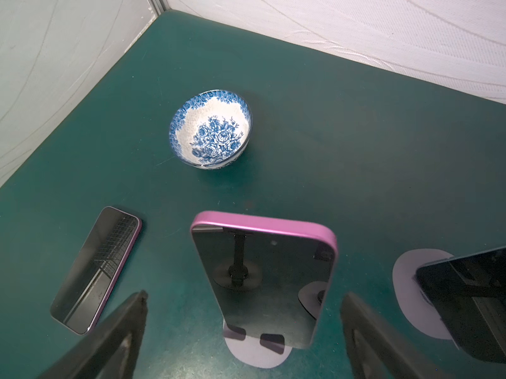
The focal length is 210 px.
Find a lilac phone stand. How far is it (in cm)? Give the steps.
Location: (257, 356)
Edges: (223, 337), (283, 361)
Apparent size = sqrt((283 - 223)**2 + (361 - 337)**2) = 65 px
True size ~ 6.8 cm
Distance from the camera = focal length * true size / apparent size = 210 * 6.8 / 65 = 22.0 cm
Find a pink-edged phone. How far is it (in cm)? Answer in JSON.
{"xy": [264, 279], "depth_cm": 11.8}
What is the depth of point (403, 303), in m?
0.232
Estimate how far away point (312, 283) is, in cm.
11.0
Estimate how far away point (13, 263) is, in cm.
32.4
